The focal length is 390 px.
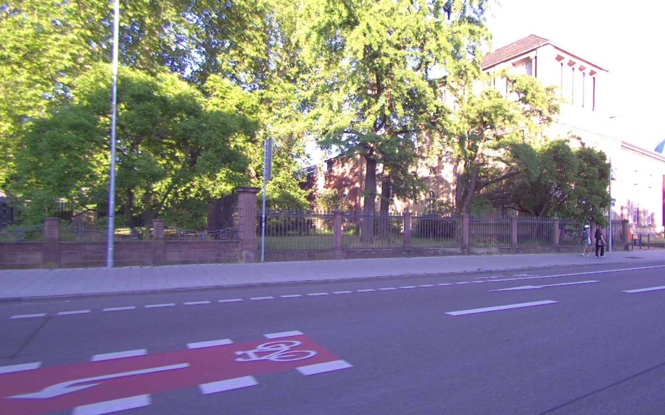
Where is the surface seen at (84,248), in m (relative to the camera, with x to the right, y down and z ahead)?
(-7.89, 1.27, 12.56)

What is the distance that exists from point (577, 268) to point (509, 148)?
766 centimetres

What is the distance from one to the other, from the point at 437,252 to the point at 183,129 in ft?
41.2

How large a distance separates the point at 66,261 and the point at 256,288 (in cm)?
698

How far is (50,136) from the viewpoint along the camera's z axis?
1182 centimetres

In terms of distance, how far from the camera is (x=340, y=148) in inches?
678

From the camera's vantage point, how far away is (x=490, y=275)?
12.7 metres

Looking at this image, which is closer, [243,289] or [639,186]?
[243,289]

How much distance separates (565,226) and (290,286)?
22450 mm

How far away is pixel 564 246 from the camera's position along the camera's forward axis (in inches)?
920

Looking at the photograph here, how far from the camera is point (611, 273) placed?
42.4ft

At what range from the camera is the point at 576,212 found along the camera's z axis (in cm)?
2539

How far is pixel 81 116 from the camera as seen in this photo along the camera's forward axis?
12.7 meters

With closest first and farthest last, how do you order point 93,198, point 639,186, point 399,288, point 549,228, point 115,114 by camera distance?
point 399,288 < point 115,114 < point 93,198 < point 549,228 < point 639,186

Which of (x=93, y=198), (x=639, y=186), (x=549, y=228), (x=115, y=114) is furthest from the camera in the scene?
(x=639, y=186)

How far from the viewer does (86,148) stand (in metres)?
12.1

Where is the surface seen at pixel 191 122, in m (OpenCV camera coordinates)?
(-5.02, -2.91, 14.10)

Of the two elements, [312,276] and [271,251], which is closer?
[312,276]

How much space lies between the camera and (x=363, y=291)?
9140 millimetres

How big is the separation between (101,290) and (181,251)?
201 inches

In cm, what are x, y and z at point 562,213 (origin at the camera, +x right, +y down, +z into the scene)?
(1449, 34, 2419)

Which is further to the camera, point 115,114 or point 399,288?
point 115,114

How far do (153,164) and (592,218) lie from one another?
25.5 m
